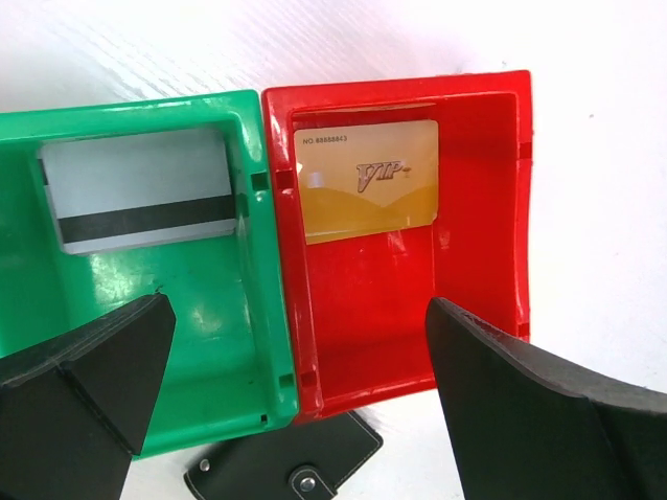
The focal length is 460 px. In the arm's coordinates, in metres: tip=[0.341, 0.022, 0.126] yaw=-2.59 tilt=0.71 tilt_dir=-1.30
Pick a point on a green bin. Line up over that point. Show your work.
Green bin: at (32, 290)
Where the gripper would land: (278, 273)
Error right in the image: about -0.108 m
Error up in the image: about -0.012 m
Image right, in the arm's axes = (cos(yaw), sin(yaw)) = (cos(-2.59), sin(-2.59)) = (-0.852, -0.524)
Image up, in the arm's axes = (-sin(yaw), cos(yaw)) = (0.524, -0.852)
Move = error right * image right + error up * image up = -0.108 * (-0.852, -0.524) + (-0.012) * (0.524, -0.852) = (0.086, 0.067) m
Target = tip + move = (0.341, 0.022) + (0.086, 0.067) = (0.427, 0.089) m
Length of the move = sqrt(0.086^2 + 0.067^2) = 0.109 m
Lined up already (within 0.02 m)? 0.109 >= 0.02, so no
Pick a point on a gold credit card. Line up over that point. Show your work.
Gold credit card: at (365, 164)
Where the gripper would land: (278, 273)
Error right in the image: about 0.060 m
Error up in the image: about 0.043 m
Image right, in the arm's axes = (cos(yaw), sin(yaw)) = (cos(-2.59), sin(-2.59)) = (-0.852, -0.524)
Image up, in the arm's axes = (-sin(yaw), cos(yaw)) = (0.524, -0.852)
Move = error right * image right + error up * image up = 0.060 * (-0.852, -0.524) + 0.043 * (0.524, -0.852) = (-0.029, -0.068) m
Target = tip + move = (0.341, 0.022) + (-0.029, -0.068) = (0.312, -0.046) m
Length of the move = sqrt((-0.029)^2 + (-0.068)^2) = 0.074 m
Lined up already (within 0.02 m)? 0.074 >= 0.02, so no
